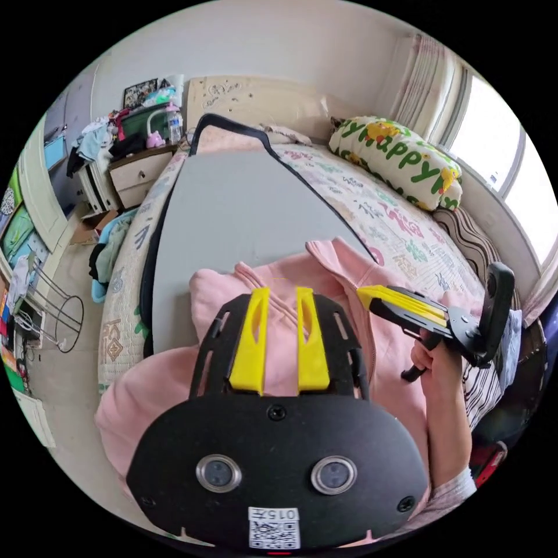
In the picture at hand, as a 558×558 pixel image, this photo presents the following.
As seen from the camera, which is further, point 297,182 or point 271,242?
point 297,182

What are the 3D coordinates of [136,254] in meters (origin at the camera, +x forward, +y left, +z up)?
(0.282, 0.329, 0.068)

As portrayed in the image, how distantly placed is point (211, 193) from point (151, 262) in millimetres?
274

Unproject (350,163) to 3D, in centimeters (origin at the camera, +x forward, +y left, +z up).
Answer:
(103.0, -56.0, 97.4)

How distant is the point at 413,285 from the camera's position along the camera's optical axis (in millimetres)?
346

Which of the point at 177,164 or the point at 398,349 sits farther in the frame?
the point at 177,164

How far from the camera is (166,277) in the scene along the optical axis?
24.0 cm

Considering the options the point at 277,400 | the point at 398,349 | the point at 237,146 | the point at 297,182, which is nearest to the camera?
the point at 277,400

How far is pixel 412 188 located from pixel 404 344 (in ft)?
3.727

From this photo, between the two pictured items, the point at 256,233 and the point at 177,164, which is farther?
the point at 177,164

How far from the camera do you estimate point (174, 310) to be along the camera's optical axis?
21.2 cm

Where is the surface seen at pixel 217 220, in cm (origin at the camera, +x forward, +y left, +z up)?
(34.3, 14.7, 14.7)

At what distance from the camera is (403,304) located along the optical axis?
0.144m

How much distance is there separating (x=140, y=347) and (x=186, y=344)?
0.094 meters

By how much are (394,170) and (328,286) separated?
3.886 feet

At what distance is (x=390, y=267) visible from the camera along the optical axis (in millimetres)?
372

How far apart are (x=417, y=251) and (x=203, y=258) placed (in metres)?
0.654

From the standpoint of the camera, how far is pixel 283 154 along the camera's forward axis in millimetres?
816

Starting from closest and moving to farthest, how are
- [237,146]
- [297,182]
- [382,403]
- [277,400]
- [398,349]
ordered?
[277,400] → [382,403] → [398,349] → [297,182] → [237,146]

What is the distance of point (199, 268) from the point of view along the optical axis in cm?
26.1

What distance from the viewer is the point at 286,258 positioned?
0.284 meters

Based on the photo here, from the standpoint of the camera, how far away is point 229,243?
30.5cm

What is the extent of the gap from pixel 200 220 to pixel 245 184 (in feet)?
0.767
